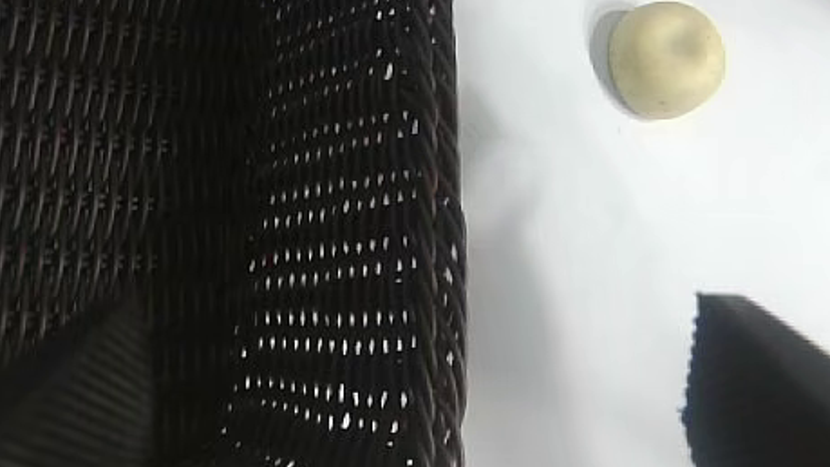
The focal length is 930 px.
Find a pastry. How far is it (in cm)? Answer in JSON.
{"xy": [669, 58], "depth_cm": 61.2}
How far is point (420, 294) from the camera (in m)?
0.307
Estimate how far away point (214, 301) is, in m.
0.372
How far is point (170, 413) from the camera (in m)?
0.351
